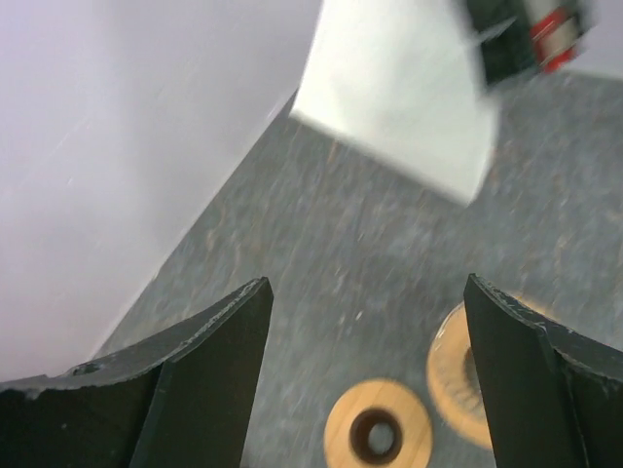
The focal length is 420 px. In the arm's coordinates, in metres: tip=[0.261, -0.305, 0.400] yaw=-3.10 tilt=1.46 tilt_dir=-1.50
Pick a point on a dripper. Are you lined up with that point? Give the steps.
Dripper: pixel (452, 366)
Going straight down, the gripper lands at: (449, 411)
Offset right in the image ~ 0.005 m
Offset up in the image ~ 0.036 m
Image right, in the arm's axes = (cos(yaw), sin(yaw)) = (cos(-3.10), sin(-3.10)) = (-0.999, -0.042)
Image up, in the arm's axes = (-sin(yaw), cos(yaw)) = (0.042, -0.999)
Move = offset right * image right + offset up * image up = 0.005 * (-0.999, -0.042) + 0.036 * (0.042, -0.999) = (-0.003, -0.036) m
Target = tip + move = (0.261, -0.305) + (-0.003, -0.036) = (0.258, -0.341) m
Distance to move = sqrt((-0.003)**2 + (-0.036)**2) = 0.036 m
Lined up (within 0.02 m)? 0.036 >= 0.02, so no
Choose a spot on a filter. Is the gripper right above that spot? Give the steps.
Filter: pixel (402, 97)
Going straight down, the gripper lands at: (449, 411)
Offset right in the image ~ 0.015 m (measured parallel to the ground, though from here the point appears left of the landing spot)
Offset up in the image ~ 0.107 m
Image right, in the arm's axes = (cos(yaw), sin(yaw)) = (cos(-3.10), sin(-3.10)) = (-0.999, -0.042)
Image up, in the arm's axes = (-sin(yaw), cos(yaw)) = (0.042, -0.999)
Move = offset right * image right + offset up * image up = 0.015 * (-0.999, -0.042) + 0.107 * (0.042, -0.999) = (-0.010, -0.108) m
Target = tip + move = (0.261, -0.305) + (-0.010, -0.108) = (0.251, -0.413) m
Distance to move = sqrt((-0.010)**2 + (-0.108)**2) = 0.108 m
Lined up (within 0.02 m)? 0.108 >= 0.02, so no
